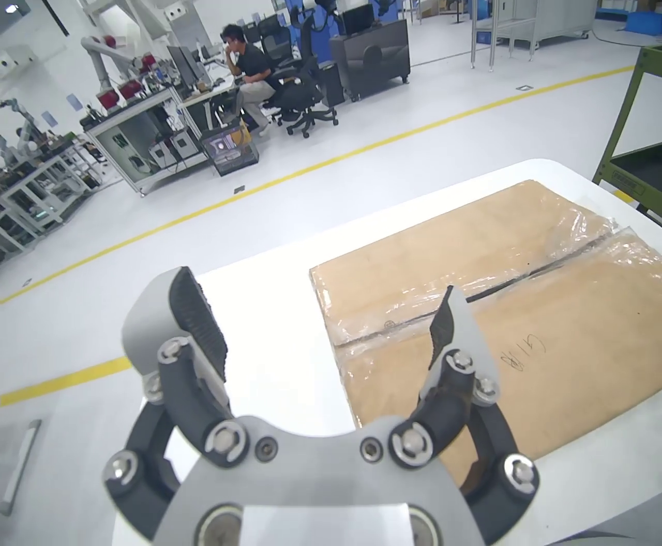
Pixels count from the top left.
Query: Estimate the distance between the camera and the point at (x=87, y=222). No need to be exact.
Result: Somewhere near 10ft.
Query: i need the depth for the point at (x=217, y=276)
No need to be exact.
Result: About 2ft from the camera.
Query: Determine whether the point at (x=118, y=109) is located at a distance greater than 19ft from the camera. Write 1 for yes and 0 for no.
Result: 0
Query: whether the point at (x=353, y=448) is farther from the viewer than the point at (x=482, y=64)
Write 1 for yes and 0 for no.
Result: 0
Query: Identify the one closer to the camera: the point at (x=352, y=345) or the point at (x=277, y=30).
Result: the point at (x=352, y=345)
